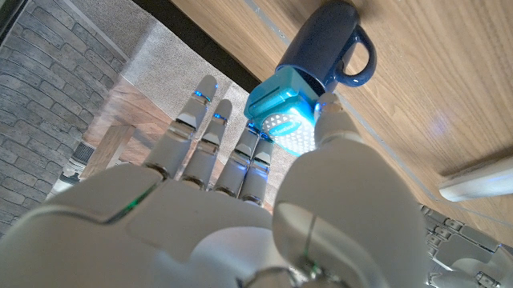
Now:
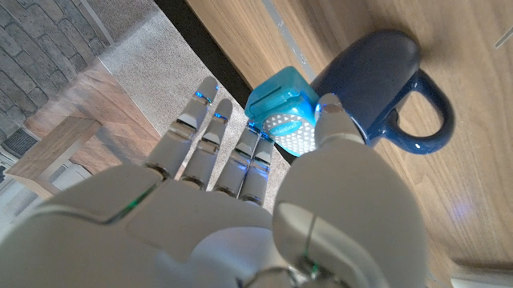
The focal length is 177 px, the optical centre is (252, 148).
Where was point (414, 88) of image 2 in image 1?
[355, 40]
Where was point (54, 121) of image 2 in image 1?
[101, 132]
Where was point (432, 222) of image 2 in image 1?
[414, 145]
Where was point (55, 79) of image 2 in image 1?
[94, 99]
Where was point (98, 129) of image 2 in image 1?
[133, 131]
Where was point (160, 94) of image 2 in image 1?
[173, 92]
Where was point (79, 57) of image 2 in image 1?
[106, 77]
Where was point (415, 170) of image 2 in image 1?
[387, 104]
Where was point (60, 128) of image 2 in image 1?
[107, 136]
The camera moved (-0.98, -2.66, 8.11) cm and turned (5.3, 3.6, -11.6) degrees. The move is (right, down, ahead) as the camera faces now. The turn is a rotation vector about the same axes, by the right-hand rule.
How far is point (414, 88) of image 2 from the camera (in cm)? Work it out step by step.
Match in image 1: (355, 40)
Lens distortion: small, but non-square pixels can throw off triangulation
Estimated depth ≈ 16.0 cm
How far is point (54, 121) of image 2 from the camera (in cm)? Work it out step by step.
Match in image 1: (101, 132)
Lens distortion: small
Without the rotation = (101, 132) rotated by (-5.3, -3.6, 11.6) degrees = (88, 115)
Shift in x = 88 − 54 = 34 px
Pixels from centre = 88 − 252 = -164 px
Depth = (focal length × move right − pixels from centre × move ahead) ÷ shift = (177 × (-0.98) − (-164) × 8.11) ÷ 34 = (-173.46 − (-1330.04)) ÷ 34 = 1156.58 ÷ 34 = 34.0 cm
